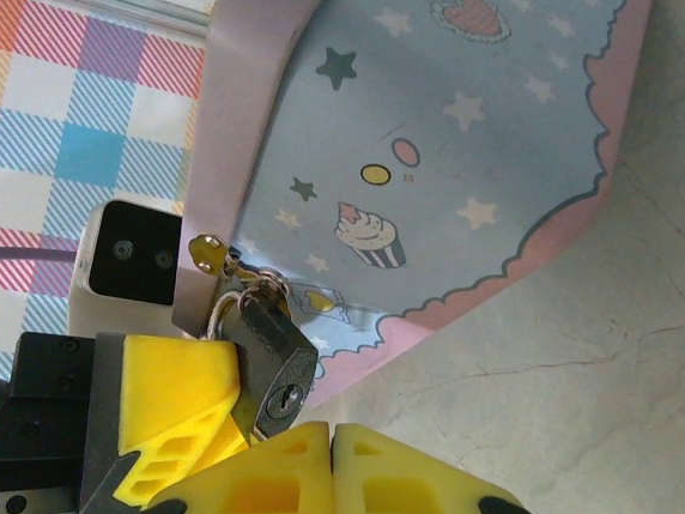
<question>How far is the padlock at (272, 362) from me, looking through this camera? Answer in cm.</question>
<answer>11.8 cm</answer>
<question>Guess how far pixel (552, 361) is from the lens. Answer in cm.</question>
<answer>16.0 cm</answer>
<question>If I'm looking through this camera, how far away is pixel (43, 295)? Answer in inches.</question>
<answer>26.0 in</answer>
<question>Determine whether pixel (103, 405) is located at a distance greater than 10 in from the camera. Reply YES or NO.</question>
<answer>NO</answer>
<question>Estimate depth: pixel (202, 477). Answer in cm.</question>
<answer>6.8 cm</answer>
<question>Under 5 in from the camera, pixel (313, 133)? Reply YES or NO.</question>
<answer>YES</answer>
